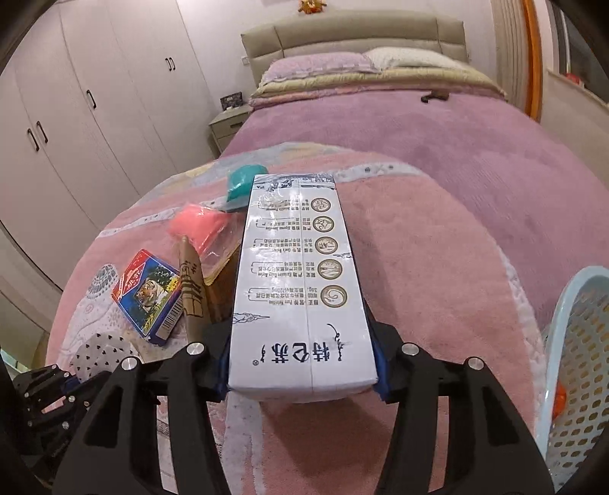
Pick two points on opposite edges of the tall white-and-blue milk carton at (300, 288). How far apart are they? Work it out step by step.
Actual size ≈ 5.1 cm
Edges: (235, 288), (360, 288)
Apparent size = 360 − 235 = 125 px
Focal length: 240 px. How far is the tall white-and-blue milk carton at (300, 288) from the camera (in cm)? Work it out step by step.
Distance from the camera = focal length × actual size ÷ apparent size = 240 × 5.1 ÷ 125 = 9.8 cm
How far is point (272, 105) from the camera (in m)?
1.172
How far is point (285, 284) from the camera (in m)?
0.094
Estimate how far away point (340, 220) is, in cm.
12.1
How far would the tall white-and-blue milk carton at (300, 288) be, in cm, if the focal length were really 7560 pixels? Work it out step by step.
Distance from the camera = focal length × actual size ÷ apparent size = 7560 × 5.1 ÷ 125 = 308.4 cm
